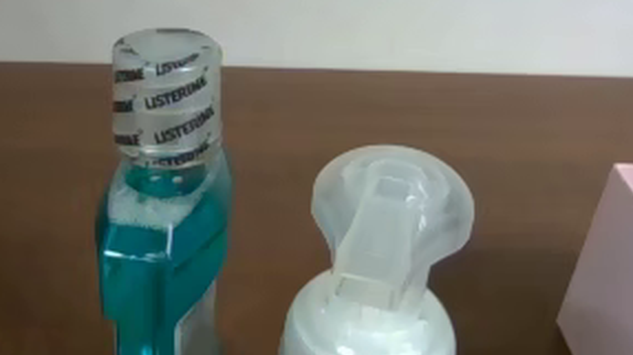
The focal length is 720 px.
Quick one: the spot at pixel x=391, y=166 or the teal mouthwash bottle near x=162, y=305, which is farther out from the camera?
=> teal mouthwash bottle near x=162, y=305
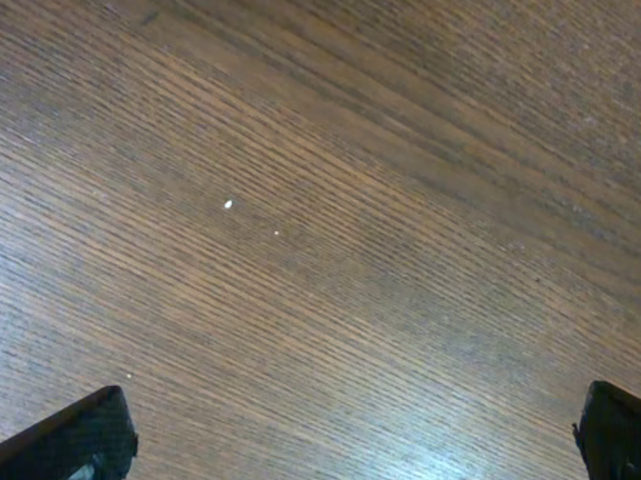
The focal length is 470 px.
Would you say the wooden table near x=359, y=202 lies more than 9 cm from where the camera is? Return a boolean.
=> True
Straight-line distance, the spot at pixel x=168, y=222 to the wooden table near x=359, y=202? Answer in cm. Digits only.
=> 6.3
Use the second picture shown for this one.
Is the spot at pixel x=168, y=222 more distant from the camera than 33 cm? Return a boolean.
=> False
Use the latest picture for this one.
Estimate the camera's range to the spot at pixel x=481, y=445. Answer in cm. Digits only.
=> 17.6
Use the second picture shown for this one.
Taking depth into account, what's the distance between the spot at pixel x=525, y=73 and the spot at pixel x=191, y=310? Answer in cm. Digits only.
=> 13.8
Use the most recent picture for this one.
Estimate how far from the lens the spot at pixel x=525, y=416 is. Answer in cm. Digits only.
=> 17.4
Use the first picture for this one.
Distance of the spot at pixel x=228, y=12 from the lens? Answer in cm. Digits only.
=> 59.2
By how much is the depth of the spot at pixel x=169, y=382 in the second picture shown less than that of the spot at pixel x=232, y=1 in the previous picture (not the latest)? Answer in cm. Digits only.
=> 42.0
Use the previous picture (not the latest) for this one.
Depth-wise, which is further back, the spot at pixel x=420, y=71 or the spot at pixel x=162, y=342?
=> spot at pixel x=420, y=71
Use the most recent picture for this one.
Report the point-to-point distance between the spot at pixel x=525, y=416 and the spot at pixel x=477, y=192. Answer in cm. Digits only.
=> 9.1
